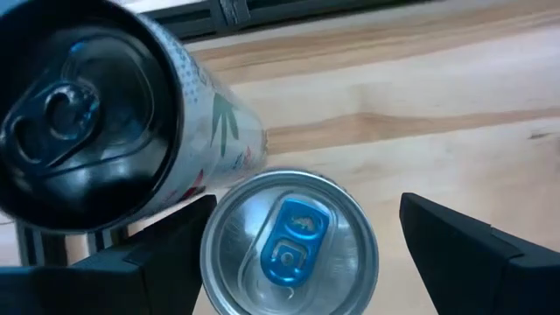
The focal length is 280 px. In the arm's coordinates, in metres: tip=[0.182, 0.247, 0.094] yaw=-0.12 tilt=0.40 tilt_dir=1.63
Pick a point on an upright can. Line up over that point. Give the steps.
Upright can: at (289, 252)
Going straight down, the gripper lands at: (307, 209)
Gap right in the picture ≈ -0.007 m
Gap up in the picture ≈ -0.010 m
Picture right, in the arm's axes = (cos(yaw), sin(yaw)) = (cos(-0.12), sin(-0.12)) = (0.993, -0.120)
Picture up, in the arm's axes = (-sin(yaw), cos(yaw)) = (0.120, 0.993)
Move = gap right × picture right + gap up × picture up = -0.007 × (0.993, -0.120) + (-0.010) × (0.120, 0.993) = (-0.008, -0.009) m
Goal = tip + move = (0.182, 0.247) + (-0.008, -0.009) = (0.174, 0.238) m
Distance to move = √((-0.008)² + (-0.009)²) = 0.012 m
Lined up already (within 0.02 m)? 0.012 < 0.02, so yes
